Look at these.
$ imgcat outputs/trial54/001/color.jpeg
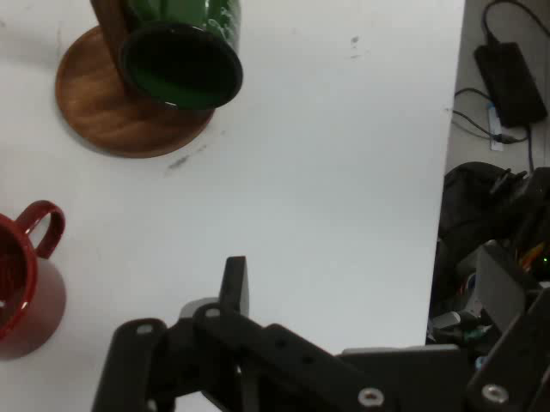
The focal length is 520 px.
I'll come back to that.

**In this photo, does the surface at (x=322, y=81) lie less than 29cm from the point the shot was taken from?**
No.

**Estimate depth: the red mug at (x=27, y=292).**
Roughly 33.1cm.

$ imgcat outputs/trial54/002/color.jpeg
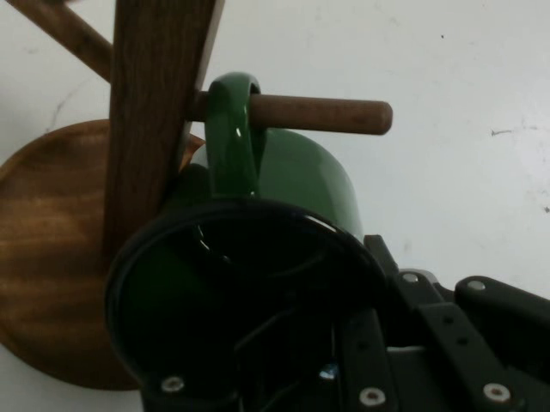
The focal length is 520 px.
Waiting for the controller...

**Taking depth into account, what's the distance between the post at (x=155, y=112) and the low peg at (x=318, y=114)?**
Roughly 4.4cm.

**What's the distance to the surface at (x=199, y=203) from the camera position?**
Roughly 13.8cm.

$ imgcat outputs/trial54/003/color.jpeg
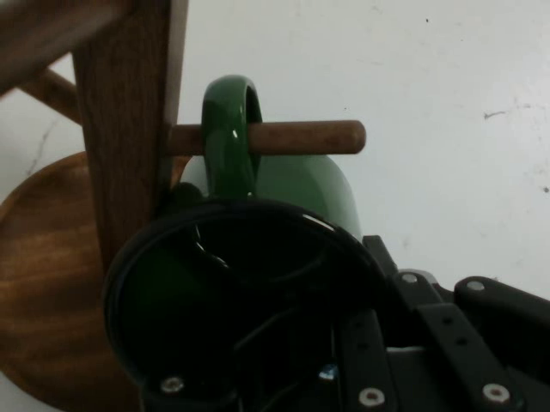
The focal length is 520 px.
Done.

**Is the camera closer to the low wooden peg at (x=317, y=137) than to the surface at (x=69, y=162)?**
Yes.

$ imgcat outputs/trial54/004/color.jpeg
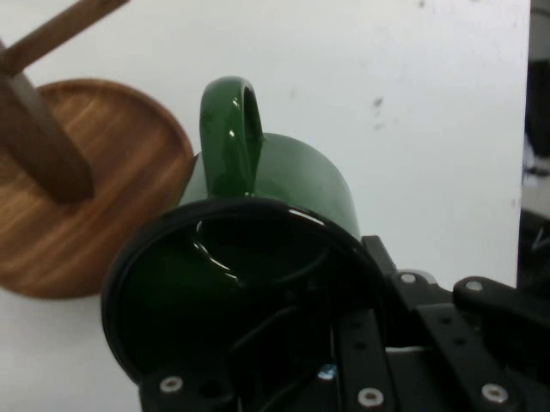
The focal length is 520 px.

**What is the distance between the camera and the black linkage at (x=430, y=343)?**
Roughly 11.7cm.

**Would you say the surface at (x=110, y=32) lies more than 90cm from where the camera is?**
No.

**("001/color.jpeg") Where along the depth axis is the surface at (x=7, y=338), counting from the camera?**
Roughly 33.1cm.

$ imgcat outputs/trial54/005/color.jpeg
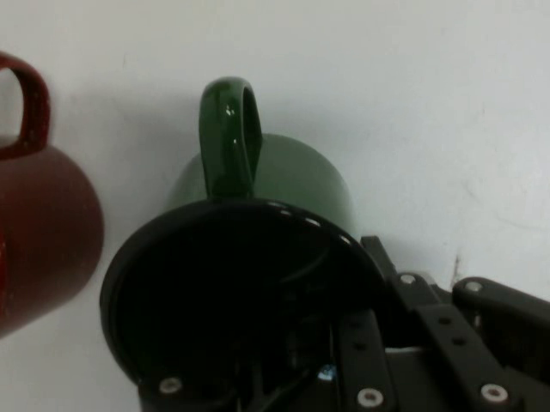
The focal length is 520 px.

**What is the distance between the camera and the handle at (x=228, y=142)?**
Roughly 14.2cm.

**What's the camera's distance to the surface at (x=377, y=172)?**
Roughly 24.1cm.

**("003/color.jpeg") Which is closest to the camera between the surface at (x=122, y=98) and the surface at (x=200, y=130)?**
The surface at (x=122, y=98).

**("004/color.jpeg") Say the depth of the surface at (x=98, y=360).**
Roughly 30.0cm.

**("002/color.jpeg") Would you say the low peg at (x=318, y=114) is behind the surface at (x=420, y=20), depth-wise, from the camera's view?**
No.

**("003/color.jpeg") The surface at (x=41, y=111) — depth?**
Roughly 29.7cm.

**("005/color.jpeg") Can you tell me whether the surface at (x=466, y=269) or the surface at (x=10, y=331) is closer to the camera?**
The surface at (x=10, y=331).

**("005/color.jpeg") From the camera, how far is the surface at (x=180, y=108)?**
Roughly 24.6cm.

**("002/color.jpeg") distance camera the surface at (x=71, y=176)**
Roughly 25.6cm.

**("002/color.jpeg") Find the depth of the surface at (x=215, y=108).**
Roughly 14.6cm.

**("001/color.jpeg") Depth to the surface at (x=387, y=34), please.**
Roughly 53.6cm.

